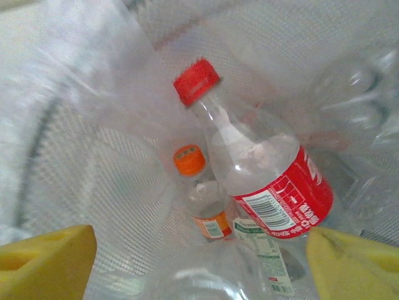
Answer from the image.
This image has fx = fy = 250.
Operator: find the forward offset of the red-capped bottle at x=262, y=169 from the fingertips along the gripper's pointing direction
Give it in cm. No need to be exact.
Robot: 6 centimeters.
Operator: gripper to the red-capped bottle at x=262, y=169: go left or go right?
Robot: Right.
